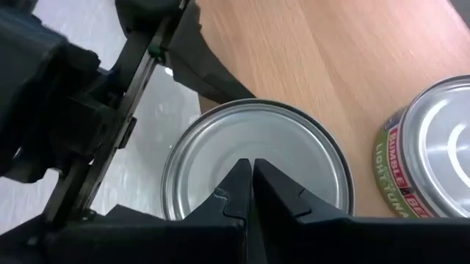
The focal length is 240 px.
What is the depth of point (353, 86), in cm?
15.3
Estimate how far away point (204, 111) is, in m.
0.152
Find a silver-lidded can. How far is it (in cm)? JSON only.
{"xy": [253, 128], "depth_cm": 11.7}
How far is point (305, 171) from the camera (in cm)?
11.2
